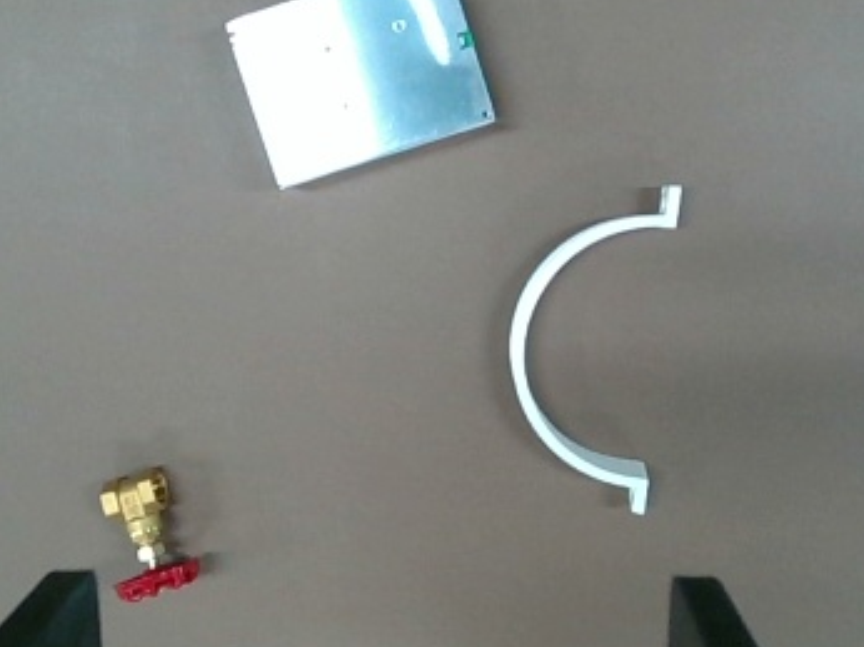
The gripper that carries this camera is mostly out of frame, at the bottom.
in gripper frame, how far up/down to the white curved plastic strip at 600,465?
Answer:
down by 9.8 cm
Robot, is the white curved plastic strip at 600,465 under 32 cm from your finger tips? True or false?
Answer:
false
